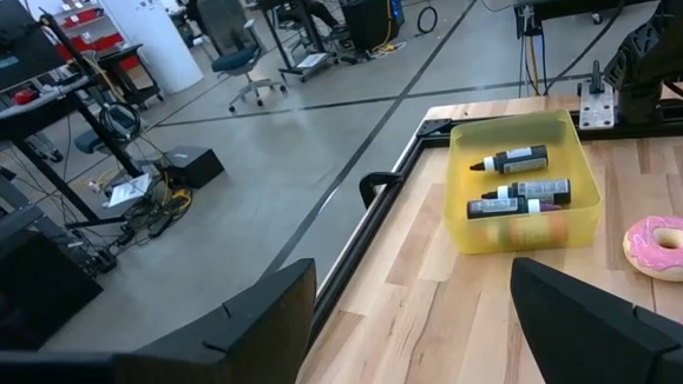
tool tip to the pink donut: 17.0 in
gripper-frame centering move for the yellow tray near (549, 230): Right 7.6 in / down 5.2 in
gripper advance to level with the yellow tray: 12.9 in
